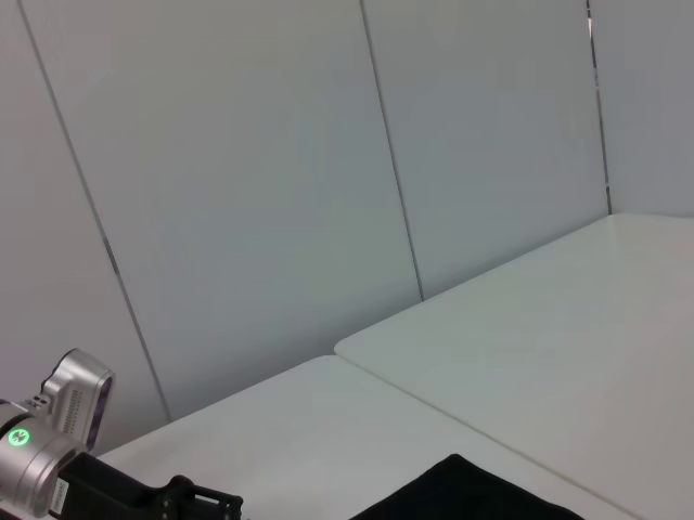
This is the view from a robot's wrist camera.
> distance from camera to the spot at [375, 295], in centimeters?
96.3 cm.
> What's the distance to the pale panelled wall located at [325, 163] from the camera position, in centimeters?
88.7 cm.
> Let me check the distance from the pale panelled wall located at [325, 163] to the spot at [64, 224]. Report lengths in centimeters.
33.3 cm.
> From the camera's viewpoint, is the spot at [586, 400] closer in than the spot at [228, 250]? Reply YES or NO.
YES.
